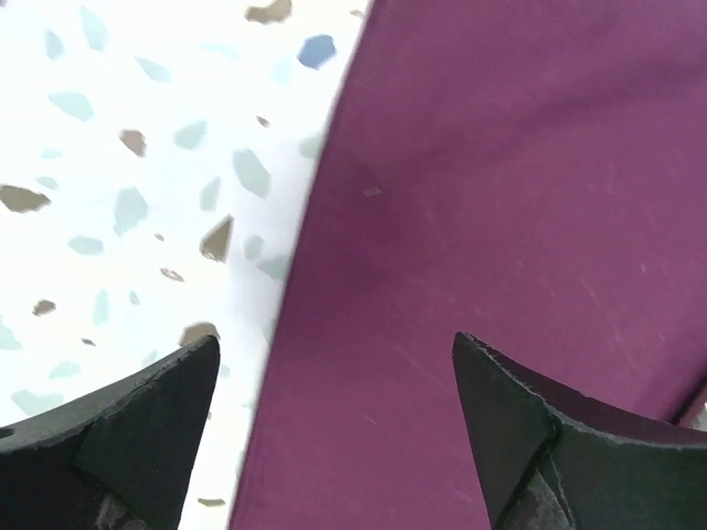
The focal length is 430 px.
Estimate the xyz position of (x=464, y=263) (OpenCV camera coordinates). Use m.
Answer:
(0.049, -0.002, 0.202)

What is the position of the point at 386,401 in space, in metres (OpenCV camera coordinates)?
(0.013, 0.068, 0.219)

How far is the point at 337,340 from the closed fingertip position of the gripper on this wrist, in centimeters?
5.9

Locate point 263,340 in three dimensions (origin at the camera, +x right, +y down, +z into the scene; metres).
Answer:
(-0.046, 0.034, 0.202)

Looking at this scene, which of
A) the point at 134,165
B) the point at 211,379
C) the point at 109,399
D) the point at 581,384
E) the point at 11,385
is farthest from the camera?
the point at 581,384

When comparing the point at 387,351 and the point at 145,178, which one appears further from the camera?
the point at 387,351

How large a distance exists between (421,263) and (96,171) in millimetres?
142

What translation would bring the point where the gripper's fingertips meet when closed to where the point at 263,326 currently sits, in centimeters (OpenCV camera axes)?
(-3.7, 0.2, 5.2)

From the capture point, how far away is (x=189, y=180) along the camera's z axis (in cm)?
17.7

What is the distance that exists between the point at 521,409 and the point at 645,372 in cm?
18.6

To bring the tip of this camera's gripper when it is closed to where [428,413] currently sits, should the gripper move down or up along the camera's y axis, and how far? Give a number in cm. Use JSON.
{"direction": "down", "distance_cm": 5.1}

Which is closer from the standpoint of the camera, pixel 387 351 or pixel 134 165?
pixel 134 165

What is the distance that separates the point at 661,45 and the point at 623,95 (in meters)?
0.024

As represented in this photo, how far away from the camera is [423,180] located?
188mm

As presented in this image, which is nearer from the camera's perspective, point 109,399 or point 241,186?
point 109,399

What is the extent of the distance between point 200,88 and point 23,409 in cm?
16.9

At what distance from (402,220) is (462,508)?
0.172 metres

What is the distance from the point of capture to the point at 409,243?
0.196 metres

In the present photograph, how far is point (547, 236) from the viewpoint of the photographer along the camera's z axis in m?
0.202

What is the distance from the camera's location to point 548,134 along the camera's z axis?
188 millimetres

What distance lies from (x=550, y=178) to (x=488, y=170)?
1.17 inches

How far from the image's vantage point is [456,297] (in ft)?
0.677

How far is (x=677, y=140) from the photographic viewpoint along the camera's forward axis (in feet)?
0.639

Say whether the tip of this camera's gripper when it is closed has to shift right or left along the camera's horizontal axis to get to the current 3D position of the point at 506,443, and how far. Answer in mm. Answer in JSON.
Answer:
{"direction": "right", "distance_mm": 42}

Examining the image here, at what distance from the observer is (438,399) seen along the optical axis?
0.222 meters

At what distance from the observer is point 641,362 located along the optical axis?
0.228 metres

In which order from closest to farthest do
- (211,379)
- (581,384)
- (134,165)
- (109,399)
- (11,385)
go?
(109,399), (211,379), (134,165), (11,385), (581,384)
